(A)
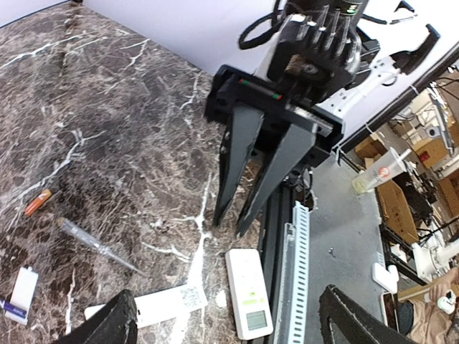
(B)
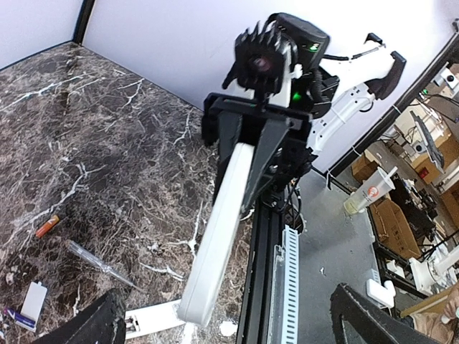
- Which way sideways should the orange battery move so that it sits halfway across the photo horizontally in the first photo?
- right
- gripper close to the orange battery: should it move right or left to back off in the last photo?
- right
